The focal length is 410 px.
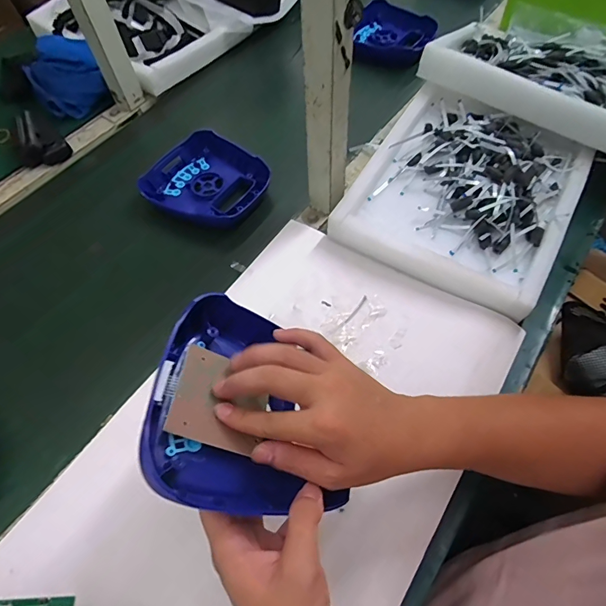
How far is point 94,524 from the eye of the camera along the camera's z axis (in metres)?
0.429

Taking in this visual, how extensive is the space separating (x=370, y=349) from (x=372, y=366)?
0.95 inches

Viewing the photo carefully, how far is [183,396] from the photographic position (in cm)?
31.5

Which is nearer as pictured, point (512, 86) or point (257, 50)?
point (512, 86)

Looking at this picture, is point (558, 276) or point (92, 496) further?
point (558, 276)

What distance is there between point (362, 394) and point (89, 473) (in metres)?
0.327

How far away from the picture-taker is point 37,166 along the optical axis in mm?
707

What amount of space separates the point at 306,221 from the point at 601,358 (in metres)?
0.471

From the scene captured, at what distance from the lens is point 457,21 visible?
3.248ft

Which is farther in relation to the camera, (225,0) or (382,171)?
(225,0)

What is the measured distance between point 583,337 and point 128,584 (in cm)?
64.4

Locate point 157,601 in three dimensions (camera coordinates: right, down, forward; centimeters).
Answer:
(-14.0, 28.8, 39.0)

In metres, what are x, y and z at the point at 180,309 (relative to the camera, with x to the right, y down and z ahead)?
(-0.182, 0.011, 0.622)

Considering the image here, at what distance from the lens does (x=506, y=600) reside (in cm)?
32.6

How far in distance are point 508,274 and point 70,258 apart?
1.976 ft

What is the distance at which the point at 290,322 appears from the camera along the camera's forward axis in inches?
21.15

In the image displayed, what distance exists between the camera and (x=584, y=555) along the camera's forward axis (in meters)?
0.295

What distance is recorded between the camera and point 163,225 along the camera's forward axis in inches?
24.65

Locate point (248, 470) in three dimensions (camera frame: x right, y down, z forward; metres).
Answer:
(-0.043, 0.134, 0.323)

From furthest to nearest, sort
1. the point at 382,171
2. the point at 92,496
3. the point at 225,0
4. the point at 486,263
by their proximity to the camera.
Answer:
the point at 225,0 → the point at 382,171 → the point at 486,263 → the point at 92,496

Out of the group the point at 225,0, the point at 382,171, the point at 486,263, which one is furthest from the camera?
the point at 225,0

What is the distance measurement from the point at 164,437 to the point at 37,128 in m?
0.649

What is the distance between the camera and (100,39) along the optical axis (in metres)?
0.678
